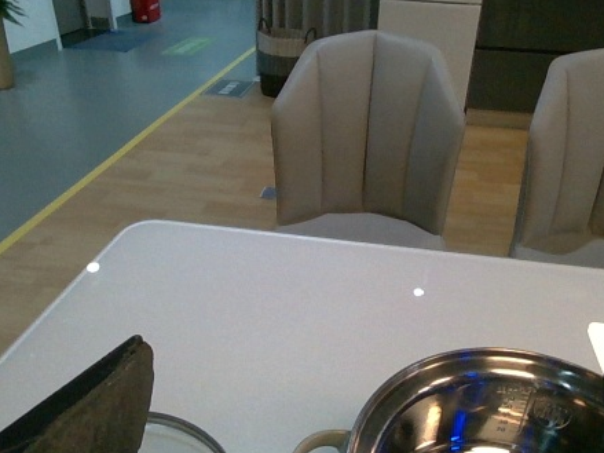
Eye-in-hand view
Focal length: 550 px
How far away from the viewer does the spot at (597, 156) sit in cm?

About 131.9cm.

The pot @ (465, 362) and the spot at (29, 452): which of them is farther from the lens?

The pot @ (465, 362).

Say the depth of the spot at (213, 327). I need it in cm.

About 66.2cm.

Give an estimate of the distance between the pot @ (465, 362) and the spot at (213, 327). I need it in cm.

About 34.7cm.

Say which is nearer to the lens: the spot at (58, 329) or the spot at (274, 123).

The spot at (58, 329).

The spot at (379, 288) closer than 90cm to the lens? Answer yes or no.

Yes.

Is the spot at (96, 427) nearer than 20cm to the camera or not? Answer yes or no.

Yes.

